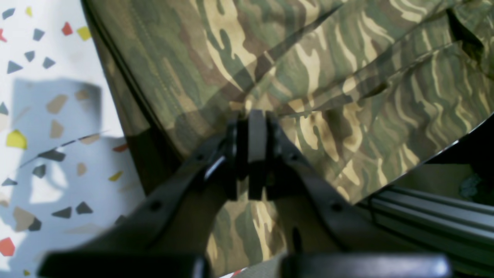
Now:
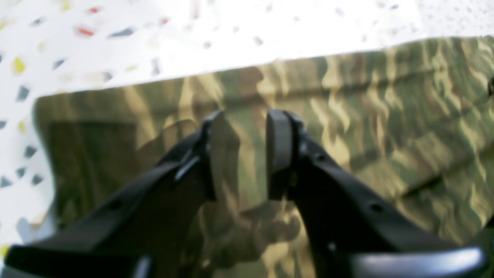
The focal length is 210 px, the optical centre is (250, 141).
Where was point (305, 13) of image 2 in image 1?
out of view
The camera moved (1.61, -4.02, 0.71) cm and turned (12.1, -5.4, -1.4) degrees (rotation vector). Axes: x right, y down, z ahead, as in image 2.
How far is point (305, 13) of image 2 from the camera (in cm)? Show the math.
Same point in image 1: out of view, so can't triangulate
Depth by eye ≈ 22.0 cm
